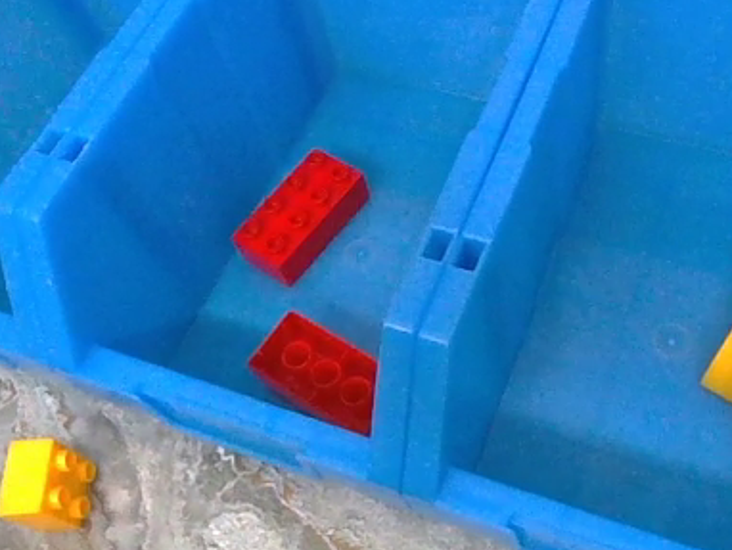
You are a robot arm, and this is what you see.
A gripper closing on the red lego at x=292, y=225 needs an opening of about 0.036 meters.
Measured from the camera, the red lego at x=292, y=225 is 0.352 meters away.
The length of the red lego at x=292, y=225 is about 0.067 meters.
